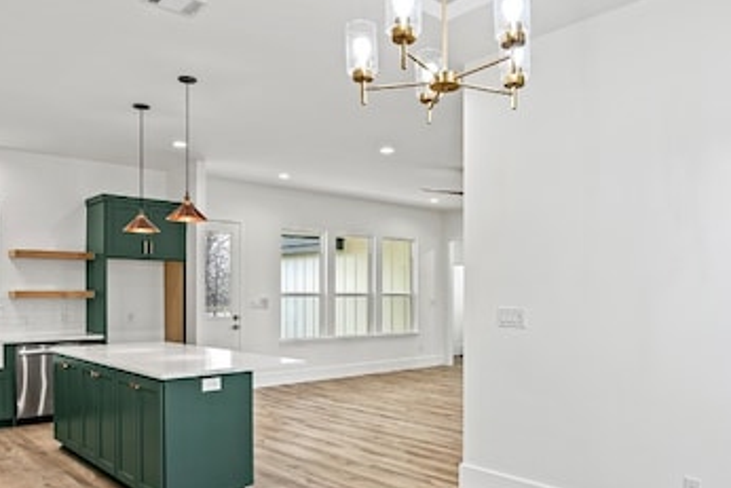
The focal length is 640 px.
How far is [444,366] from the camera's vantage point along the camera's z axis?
10.9 meters

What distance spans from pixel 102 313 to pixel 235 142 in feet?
7.78

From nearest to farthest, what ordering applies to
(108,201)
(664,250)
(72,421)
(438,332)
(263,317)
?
(664,250) → (72,421) → (108,201) → (263,317) → (438,332)

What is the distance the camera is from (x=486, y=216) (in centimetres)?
400

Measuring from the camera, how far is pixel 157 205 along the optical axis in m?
7.23

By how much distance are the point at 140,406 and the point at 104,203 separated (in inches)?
142

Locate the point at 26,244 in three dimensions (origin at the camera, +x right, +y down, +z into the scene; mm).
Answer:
(-3552, 27, 6916)

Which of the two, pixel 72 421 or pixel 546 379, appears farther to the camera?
pixel 72 421

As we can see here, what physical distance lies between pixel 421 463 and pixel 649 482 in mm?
1967

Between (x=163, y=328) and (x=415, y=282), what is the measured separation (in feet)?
14.8

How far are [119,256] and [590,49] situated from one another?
5.29 metres

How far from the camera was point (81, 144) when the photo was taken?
6.70 meters

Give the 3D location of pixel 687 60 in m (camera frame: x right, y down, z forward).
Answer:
(1.58, -0.89, 3.13)

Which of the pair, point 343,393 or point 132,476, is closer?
point 132,476

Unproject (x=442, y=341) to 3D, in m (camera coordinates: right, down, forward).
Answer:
(1.40, 1.76, 11.22)

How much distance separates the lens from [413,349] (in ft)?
35.1

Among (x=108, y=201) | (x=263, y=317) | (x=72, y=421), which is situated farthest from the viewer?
(x=263, y=317)

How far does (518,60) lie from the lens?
2315 millimetres

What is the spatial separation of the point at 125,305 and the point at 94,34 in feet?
13.3

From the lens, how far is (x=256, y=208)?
8.78m

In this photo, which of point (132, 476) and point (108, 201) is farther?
point (108, 201)

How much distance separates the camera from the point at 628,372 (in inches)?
127

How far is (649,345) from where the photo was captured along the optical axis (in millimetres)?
3151
